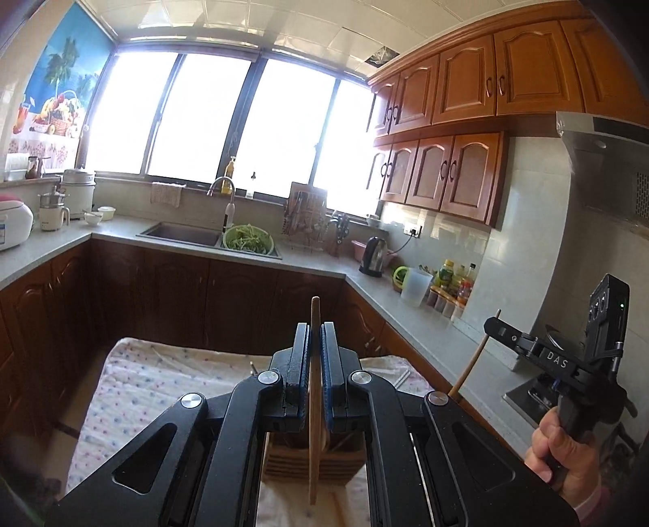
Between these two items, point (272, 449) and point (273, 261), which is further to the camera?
point (273, 261)

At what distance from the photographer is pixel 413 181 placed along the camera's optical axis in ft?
4.285

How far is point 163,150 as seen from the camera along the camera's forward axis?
153.3 cm

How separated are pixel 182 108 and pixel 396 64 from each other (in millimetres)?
1614

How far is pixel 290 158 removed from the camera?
181.2 centimetres

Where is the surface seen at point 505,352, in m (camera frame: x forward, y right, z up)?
(0.686, 0.719, -0.321)

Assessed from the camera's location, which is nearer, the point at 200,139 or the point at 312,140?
the point at 200,139

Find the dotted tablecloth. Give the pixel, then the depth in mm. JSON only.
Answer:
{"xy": [142, 385], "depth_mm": 371}

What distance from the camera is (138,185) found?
4.558 feet

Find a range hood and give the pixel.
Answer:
(604, 162)

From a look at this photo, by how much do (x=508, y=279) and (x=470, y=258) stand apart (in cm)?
43.3

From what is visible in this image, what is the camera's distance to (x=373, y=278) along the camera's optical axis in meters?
1.432

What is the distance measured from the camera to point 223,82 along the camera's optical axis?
4.873ft

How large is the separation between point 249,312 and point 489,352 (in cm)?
116.7

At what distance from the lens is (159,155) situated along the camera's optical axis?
1534 millimetres

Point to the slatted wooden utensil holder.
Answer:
(312, 462)

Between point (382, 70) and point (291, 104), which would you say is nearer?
point (382, 70)

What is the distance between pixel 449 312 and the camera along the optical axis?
1.036 metres

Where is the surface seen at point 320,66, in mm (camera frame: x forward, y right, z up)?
(1585, 71, 1646)

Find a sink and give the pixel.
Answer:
[183,235]

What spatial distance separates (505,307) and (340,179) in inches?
62.45

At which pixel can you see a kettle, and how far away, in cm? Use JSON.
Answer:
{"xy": [375, 256], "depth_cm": 145.2}
